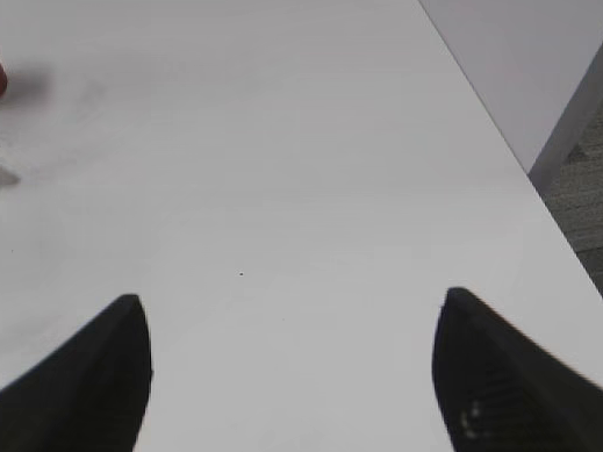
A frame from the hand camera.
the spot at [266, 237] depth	0.396 m.
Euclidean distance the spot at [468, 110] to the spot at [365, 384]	0.249 m.
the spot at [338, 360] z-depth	0.345 m.
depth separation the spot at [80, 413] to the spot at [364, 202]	0.330 m.
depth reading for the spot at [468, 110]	0.467 m.
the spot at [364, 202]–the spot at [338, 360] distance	0.122 m.
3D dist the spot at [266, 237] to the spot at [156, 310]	0.088 m.
